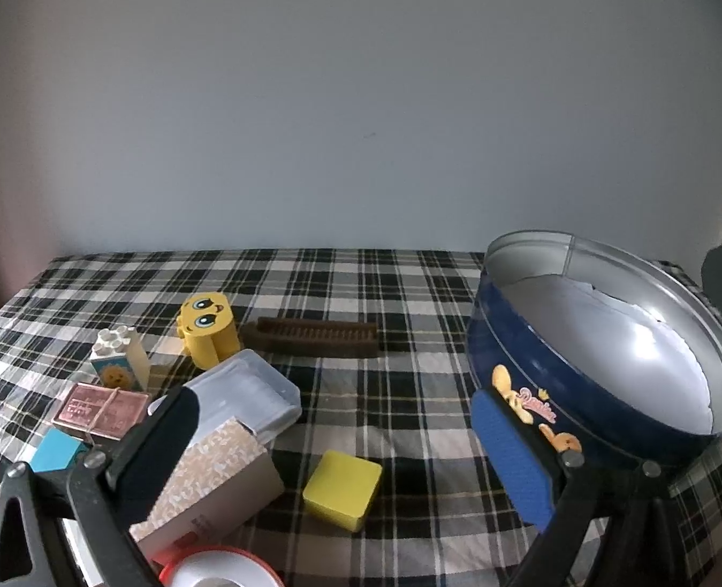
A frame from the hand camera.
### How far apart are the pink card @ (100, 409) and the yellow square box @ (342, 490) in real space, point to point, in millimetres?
157 mm

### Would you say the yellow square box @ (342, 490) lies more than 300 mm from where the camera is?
No

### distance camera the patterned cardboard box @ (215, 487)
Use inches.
4.1 in

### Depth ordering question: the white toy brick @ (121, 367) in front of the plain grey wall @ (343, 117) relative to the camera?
Yes

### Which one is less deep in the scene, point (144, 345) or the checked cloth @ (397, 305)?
Point (144, 345)

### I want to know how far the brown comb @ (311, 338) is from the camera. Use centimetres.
23.0 cm

